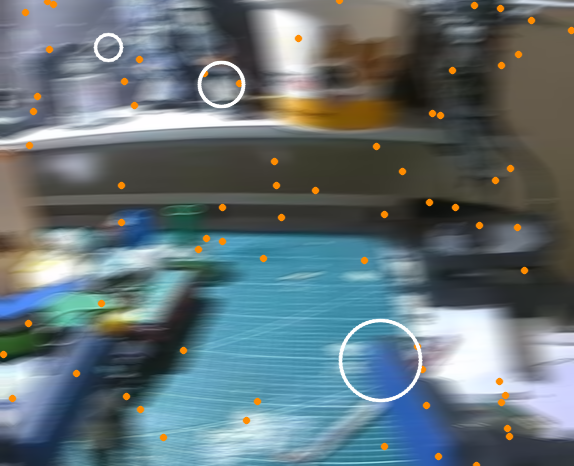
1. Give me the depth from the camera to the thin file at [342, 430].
about 257 mm
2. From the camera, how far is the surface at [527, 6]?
about 347 mm
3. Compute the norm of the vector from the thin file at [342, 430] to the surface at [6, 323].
about 298 mm
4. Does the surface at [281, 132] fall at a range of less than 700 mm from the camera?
yep
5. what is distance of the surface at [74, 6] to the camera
about 429 mm
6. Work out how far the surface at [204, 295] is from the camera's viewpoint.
about 392 mm
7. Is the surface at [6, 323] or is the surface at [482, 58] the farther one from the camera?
the surface at [482, 58]
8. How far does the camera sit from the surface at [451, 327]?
about 338 mm
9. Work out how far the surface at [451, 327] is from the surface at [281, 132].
about 262 mm
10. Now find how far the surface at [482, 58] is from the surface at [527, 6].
about 103 mm
